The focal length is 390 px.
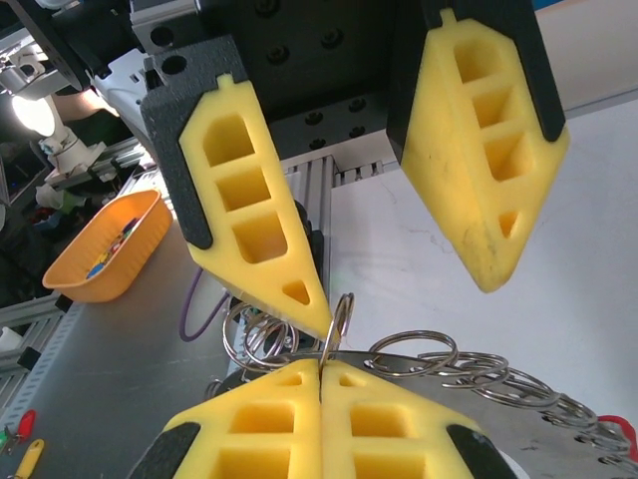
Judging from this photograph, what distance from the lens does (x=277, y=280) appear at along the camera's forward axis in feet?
0.29

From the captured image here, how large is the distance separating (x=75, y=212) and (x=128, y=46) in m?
3.15

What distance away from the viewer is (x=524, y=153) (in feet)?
0.31

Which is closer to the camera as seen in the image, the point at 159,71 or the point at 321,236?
the point at 159,71

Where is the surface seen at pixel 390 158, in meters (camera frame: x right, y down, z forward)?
(0.130, -0.145, 0.697)

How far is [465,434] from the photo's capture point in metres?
0.06

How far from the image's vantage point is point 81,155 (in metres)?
1.18

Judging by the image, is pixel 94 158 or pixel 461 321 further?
pixel 94 158

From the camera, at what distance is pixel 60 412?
1.723 feet

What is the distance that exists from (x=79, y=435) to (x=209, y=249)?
0.54m

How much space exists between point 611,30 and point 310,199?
520 mm

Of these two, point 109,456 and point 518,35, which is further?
point 109,456

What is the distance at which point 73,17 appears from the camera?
34.1 cm

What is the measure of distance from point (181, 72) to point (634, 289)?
0.43 m

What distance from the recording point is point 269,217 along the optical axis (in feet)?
0.30

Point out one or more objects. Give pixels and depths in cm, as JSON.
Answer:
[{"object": "orange basket", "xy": [105, 244], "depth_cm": 78.4}]

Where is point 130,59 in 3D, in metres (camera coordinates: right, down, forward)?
(-0.186, -0.179, 0.386)

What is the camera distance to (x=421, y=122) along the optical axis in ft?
0.37
